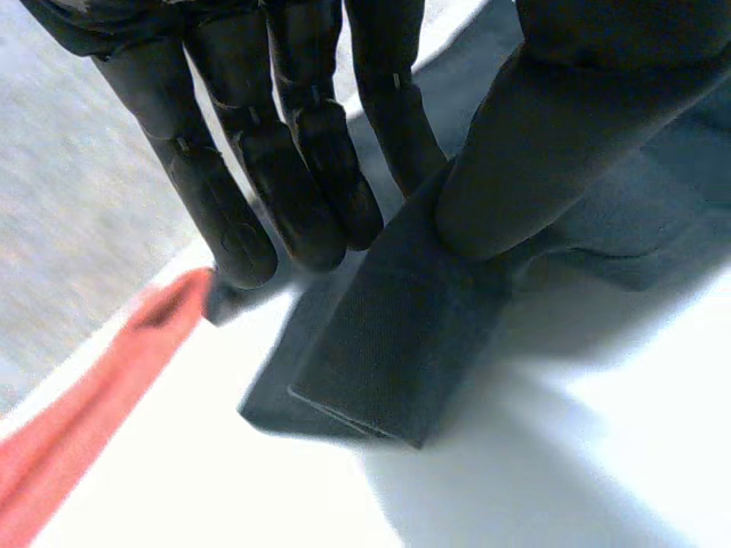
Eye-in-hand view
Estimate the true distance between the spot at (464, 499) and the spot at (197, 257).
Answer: 20 in
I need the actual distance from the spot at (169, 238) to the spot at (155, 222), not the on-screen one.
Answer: 1 in
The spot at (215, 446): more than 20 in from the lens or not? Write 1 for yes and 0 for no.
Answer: 0
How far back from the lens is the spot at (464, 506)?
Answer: 7 in
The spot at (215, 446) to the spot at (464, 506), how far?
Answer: 6 in
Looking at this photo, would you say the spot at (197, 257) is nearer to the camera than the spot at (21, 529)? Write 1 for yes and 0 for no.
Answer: 0
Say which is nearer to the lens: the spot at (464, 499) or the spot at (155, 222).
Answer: the spot at (464, 499)
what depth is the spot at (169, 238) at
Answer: 25 in
